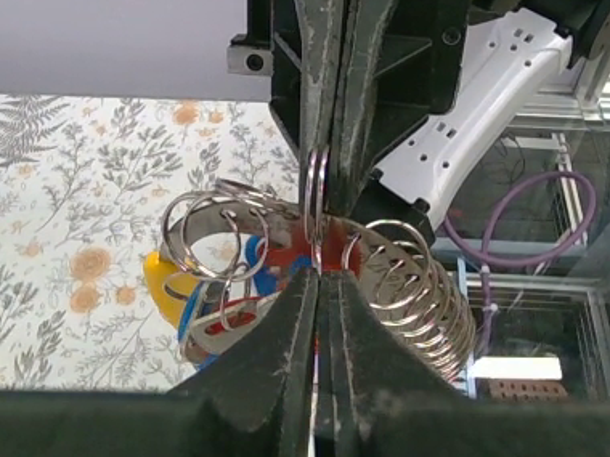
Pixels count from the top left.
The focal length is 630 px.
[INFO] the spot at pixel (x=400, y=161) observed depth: 49.9 cm.
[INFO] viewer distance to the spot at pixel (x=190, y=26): 75.7 cm.
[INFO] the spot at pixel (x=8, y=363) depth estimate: 58.2 cm.
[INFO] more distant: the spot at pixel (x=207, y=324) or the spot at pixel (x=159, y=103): The spot at pixel (x=159, y=103).
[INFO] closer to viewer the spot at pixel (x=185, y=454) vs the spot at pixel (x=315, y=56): The spot at pixel (x=185, y=454).
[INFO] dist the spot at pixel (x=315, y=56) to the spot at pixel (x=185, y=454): 12.5 cm.
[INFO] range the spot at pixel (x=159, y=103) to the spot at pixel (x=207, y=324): 66.6 cm.
